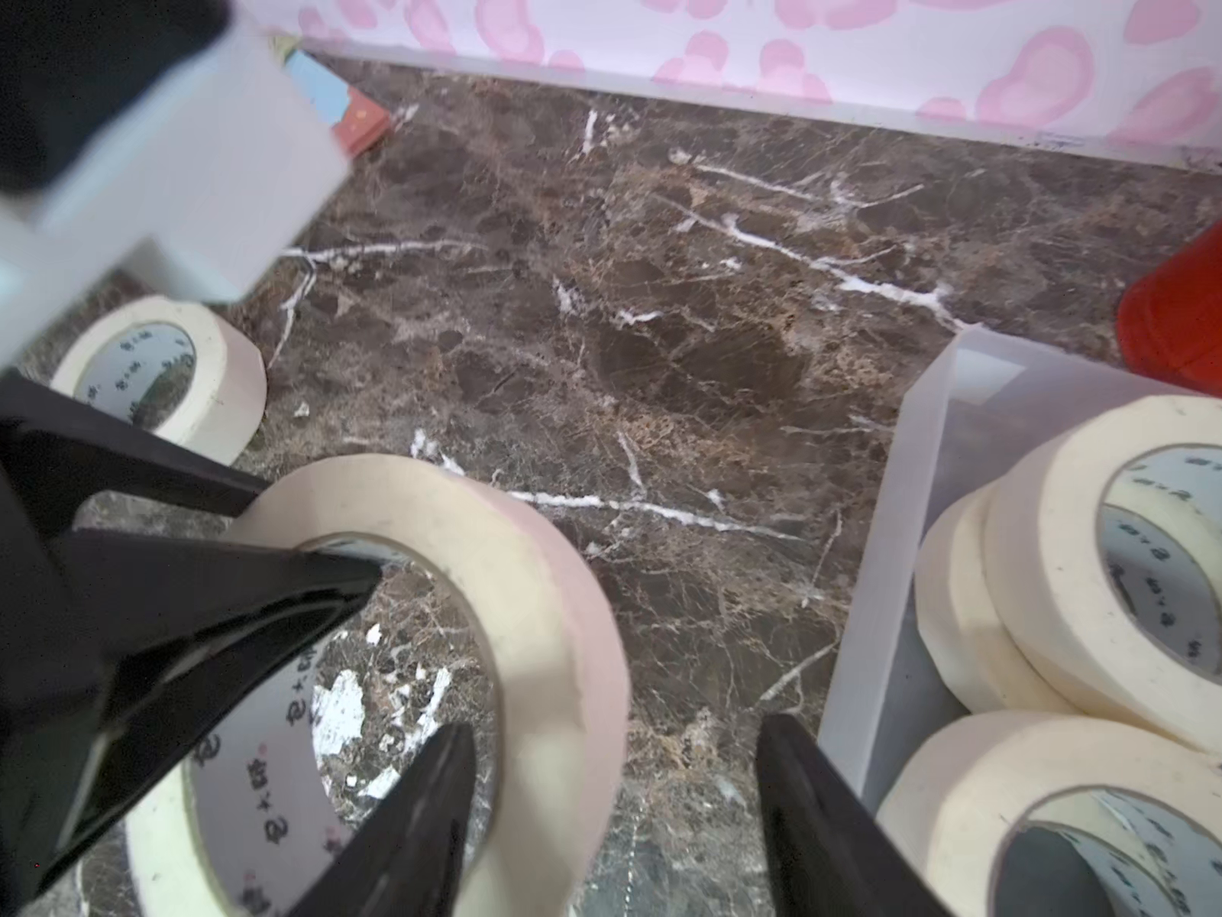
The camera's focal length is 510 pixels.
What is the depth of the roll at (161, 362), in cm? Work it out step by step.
Actual size ≈ 12.9 cm
Edge pixels: (87, 329), (263, 408)
Size in pixels = √((263 - 87)² + (408 - 329)²) = 193 px
Distance = focal length × actual size / size in pixels = 510 × 12.9 / 193 = 34.1 cm
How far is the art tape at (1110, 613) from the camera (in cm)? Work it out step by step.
Actual size ≈ 11.2 cm
Edge pixels: (1163, 396), (1163, 732)
Size in pixels = 732 - 396 = 336 px
Distance = focal length × actual size / size in pixels = 510 × 11.2 / 336 = 17.0 cm
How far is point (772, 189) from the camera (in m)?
0.340
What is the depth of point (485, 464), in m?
0.301
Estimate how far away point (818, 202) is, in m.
0.333
